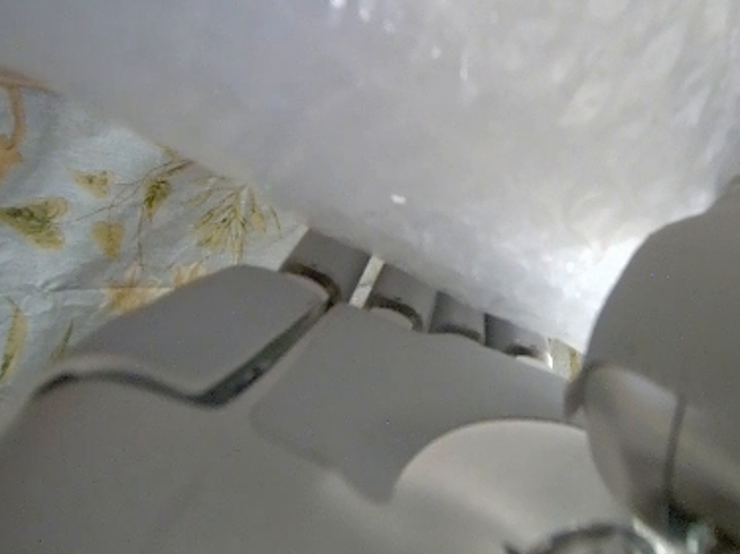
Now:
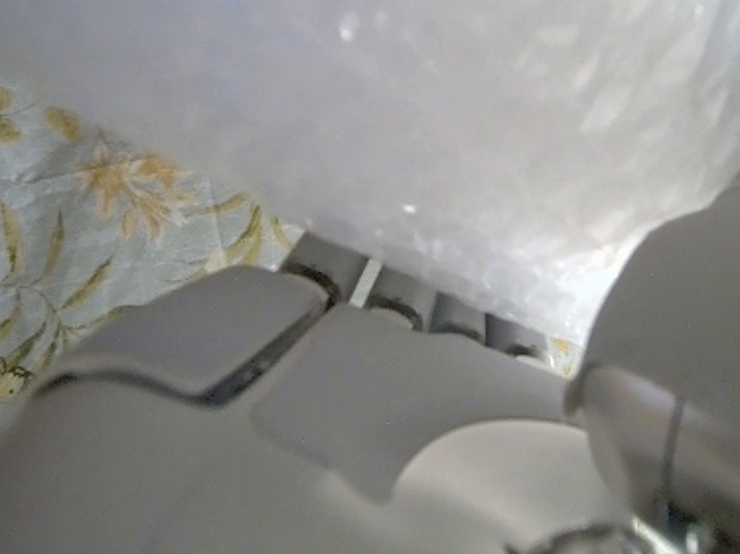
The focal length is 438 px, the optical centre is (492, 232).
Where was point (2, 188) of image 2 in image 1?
[24, 293]
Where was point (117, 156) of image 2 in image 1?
[147, 280]
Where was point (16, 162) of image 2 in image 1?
[47, 269]
